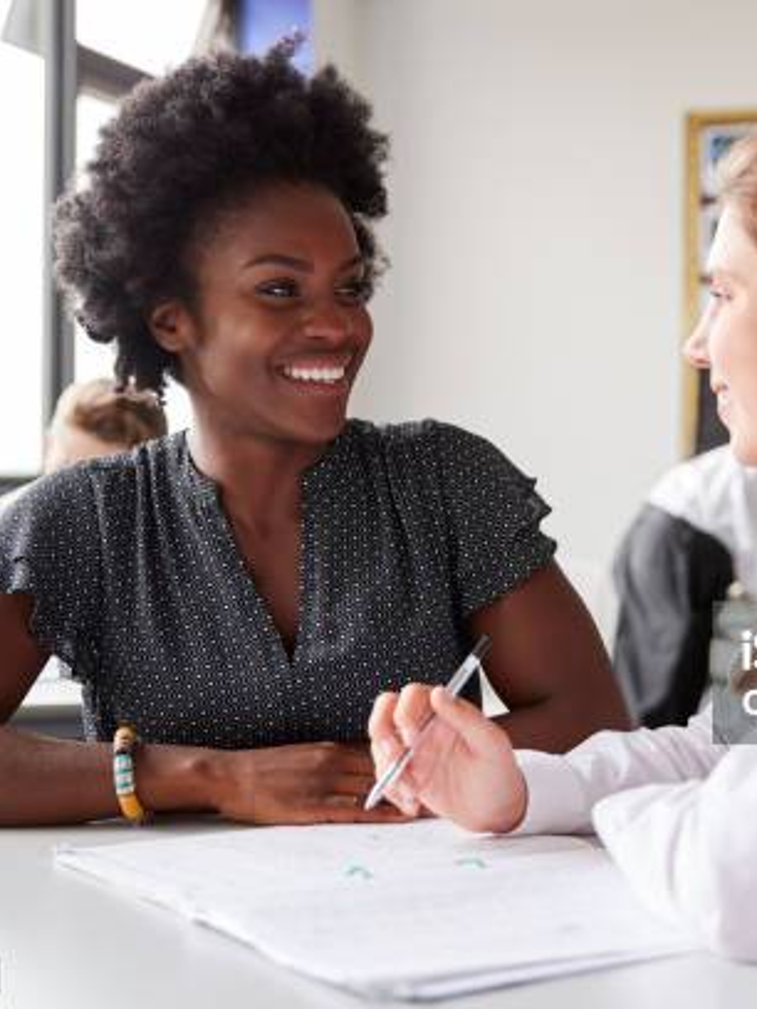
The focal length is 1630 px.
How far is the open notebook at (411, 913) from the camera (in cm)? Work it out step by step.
Edge pixels: (58, 853), (689, 949)
Physical size ≈ 39.8 cm
Size in the image = √((689 − 58)² + (949 − 853)²) = 638 px
Depth = focal length × physical size / size in the image = 1630 × 39.8 / 638 = 101.7 cm
